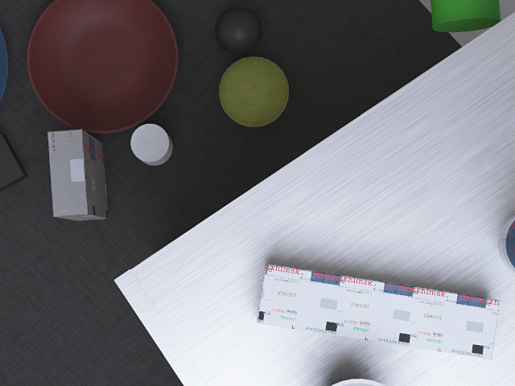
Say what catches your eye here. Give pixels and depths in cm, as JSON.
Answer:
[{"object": "bowl", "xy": [102, 62], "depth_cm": 135.7}, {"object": "box", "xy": [378, 311], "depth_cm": 88.8}]

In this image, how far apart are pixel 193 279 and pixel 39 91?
49.0cm

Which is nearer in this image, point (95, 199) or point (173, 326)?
point (173, 326)

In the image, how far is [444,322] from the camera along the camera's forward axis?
88.8 cm

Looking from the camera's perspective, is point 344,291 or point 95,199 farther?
point 95,199

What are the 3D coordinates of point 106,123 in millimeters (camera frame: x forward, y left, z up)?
(1336, 179, 83)

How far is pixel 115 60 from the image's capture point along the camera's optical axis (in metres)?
1.357

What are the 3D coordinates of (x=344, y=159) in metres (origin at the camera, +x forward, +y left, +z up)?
(0.931, -0.072, 0.028)

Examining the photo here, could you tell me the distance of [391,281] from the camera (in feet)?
3.038

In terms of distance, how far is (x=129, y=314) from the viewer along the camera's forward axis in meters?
1.345

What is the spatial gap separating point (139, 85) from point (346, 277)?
547 millimetres

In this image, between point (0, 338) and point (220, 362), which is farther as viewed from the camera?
point (0, 338)

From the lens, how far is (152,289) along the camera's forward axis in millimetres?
926

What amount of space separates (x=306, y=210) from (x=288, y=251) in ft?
0.121

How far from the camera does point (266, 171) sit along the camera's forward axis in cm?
135.4

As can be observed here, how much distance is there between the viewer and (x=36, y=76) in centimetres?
133.3

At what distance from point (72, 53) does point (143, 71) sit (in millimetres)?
89

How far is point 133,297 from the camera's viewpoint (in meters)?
0.925
